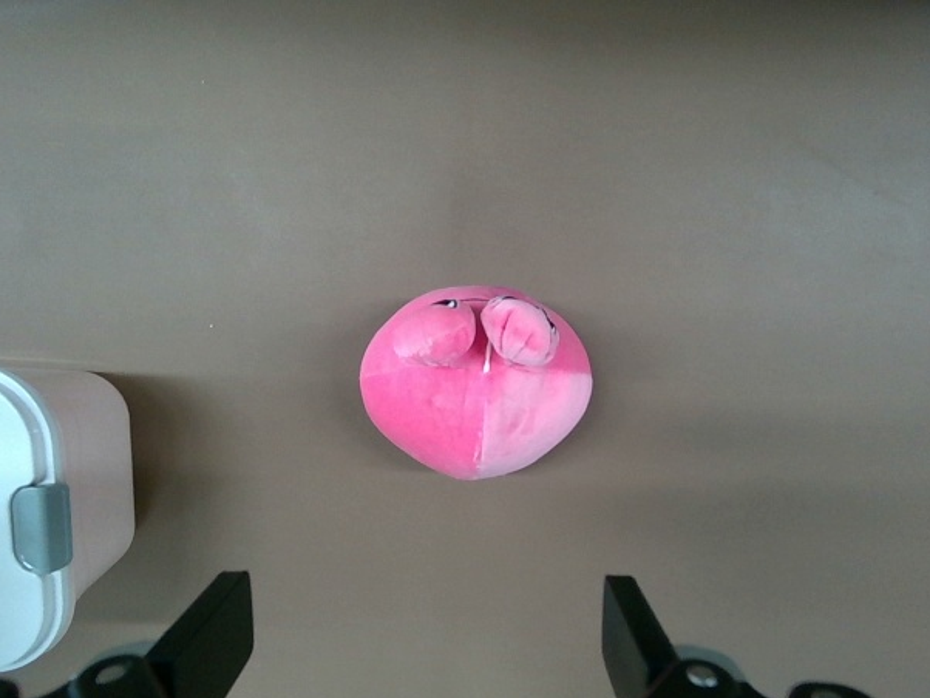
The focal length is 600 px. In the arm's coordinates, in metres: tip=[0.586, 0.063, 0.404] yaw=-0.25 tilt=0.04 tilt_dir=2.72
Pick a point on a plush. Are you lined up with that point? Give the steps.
Plush: pixel (475, 377)
Spot straight below the gripper: (470, 415)
Gap right in the image ≈ 0.003 m
Gap up in the image ≈ 0.028 m
Image right, in the arm's axes = (cos(yaw), sin(yaw)) = (cos(-0.25), sin(-0.25)) = (0.969, -0.247)
Image up, in the arm's axes = (-sin(yaw), cos(yaw)) = (0.247, 0.969)
Move = gap right × image right + gap up × image up = 0.003 × (0.969, -0.247) + 0.028 × (0.247, 0.969) = (0.010, 0.026) m
Goal = tip + move = (0.586, 0.063) + (0.010, 0.026) = (0.596, 0.089) m
Length of the move = √(0.010² + 0.026²) = 0.028 m
Lined up (within 0.02 m)? 0.028 ≥ 0.02, so no
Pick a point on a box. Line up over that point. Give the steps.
Box: pixel (53, 428)
Spot straight below the gripper: (470, 415)
Gap right in the image ≈ -0.308 m
Gap up in the image ≈ -0.007 m
Image right, in the arm's axes = (cos(yaw), sin(yaw)) = (cos(-0.25), sin(-0.25)) = (0.969, -0.247)
Image up, in the arm's axes = (-sin(yaw), cos(yaw)) = (0.247, 0.969)
Move = gap right × image right + gap up × image up = -0.308 × (0.969, -0.247) + (-0.007) × (0.247, 0.969) = (-0.300, 0.069) m
Goal = tip + move = (0.586, 0.063) + (-0.300, 0.069) = (0.286, 0.132) m
Length of the move = √((-0.300)² + 0.069²) = 0.308 m
Lined up to begin with (within 0.02 m)? 0.308 ≥ 0.02, so no
